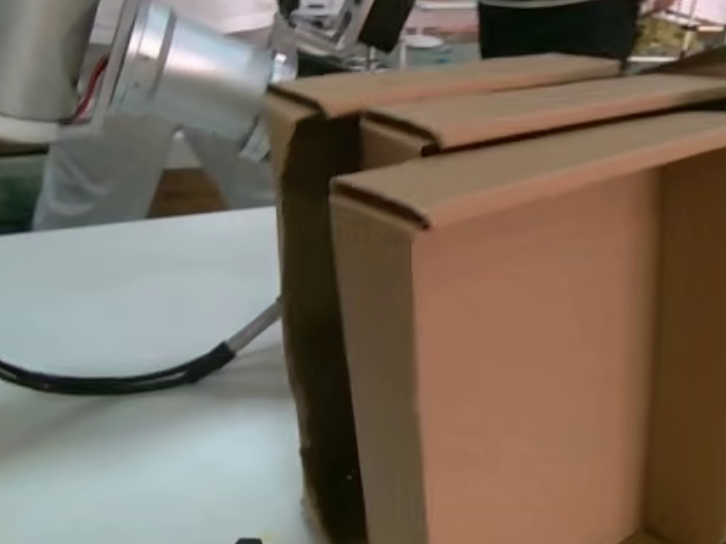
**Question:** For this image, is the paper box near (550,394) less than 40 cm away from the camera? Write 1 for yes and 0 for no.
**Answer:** 1

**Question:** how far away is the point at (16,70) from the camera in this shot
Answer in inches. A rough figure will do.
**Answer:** roughly 14 in

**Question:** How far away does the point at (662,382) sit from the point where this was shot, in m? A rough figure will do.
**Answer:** roughly 0.34 m

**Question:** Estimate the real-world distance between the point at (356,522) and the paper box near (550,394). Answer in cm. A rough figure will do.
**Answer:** roughly 15 cm

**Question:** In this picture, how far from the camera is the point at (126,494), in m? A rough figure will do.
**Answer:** roughly 0.43 m

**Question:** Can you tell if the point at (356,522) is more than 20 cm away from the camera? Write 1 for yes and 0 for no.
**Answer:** 1

